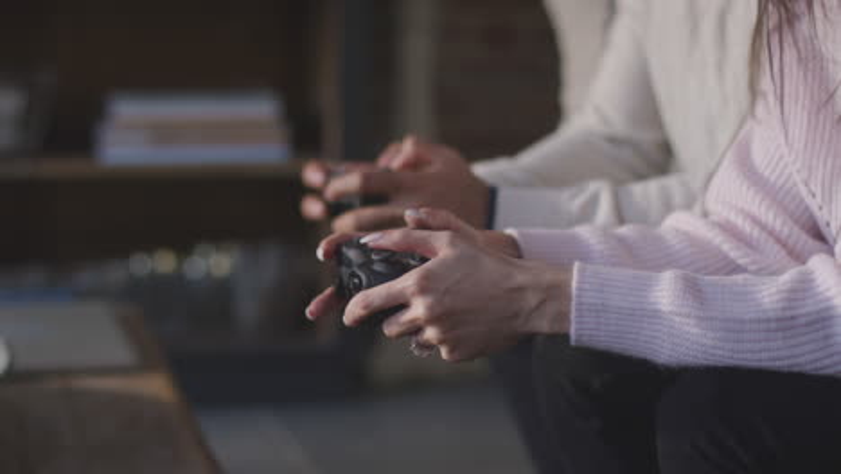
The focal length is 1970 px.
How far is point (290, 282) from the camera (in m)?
2.722
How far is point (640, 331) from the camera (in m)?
1.388
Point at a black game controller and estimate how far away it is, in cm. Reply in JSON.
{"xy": [371, 270], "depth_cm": 142.4}
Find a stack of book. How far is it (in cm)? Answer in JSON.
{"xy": [193, 128], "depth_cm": 262.5}
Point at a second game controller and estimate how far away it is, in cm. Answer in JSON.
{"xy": [353, 200], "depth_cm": 170.3}
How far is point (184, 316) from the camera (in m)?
2.697
